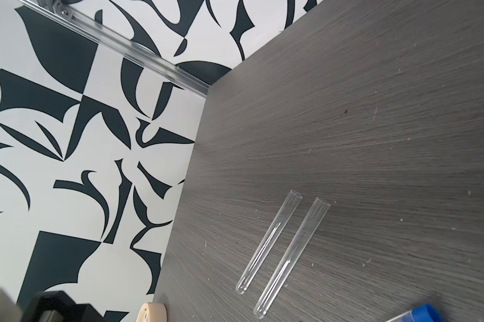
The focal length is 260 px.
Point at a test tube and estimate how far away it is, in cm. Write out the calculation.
Location: (320, 206)
Endpoints: (255, 316), (323, 200)
Size in pixels = sqrt((323 - 255)**2 + (316 - 200)**2) = 134 px
Physical size ~ 15.2 cm
Depth = focal length * physical size / size in pixels = 260 * 15.2 / 134 = 29.5 cm
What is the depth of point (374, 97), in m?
0.25
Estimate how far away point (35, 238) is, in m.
0.58
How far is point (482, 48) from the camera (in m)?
0.18
